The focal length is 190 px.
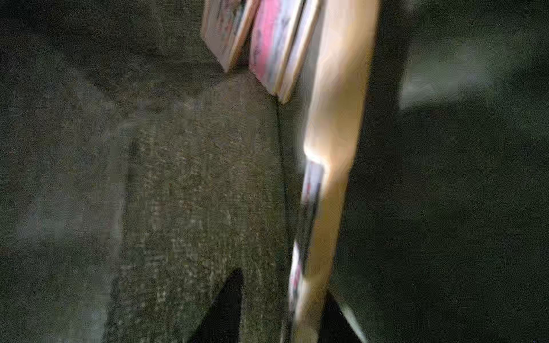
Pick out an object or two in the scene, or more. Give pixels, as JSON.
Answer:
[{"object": "bamboo folding fan", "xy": [338, 104]}]

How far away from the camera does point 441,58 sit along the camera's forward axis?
0.161 ft

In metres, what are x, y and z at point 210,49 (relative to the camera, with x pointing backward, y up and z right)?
(-0.162, 0.095, -0.052)

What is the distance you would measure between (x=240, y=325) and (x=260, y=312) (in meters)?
0.012

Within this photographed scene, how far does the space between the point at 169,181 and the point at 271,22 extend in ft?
0.355

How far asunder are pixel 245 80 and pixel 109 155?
0.109 meters

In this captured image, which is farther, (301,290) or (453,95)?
(301,290)

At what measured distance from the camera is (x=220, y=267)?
0.336 feet

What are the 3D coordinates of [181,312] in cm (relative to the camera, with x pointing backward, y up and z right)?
(-8.7, -6.0, -4.1)

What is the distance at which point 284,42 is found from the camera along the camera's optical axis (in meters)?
0.119

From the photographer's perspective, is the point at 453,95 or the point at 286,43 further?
the point at 286,43

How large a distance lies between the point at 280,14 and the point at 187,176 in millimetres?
103

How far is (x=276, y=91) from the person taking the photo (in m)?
0.144

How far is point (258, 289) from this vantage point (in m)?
0.107

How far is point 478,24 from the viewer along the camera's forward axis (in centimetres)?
4.3

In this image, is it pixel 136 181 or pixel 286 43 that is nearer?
pixel 136 181

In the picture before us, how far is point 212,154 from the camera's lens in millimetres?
122

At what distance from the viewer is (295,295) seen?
81mm
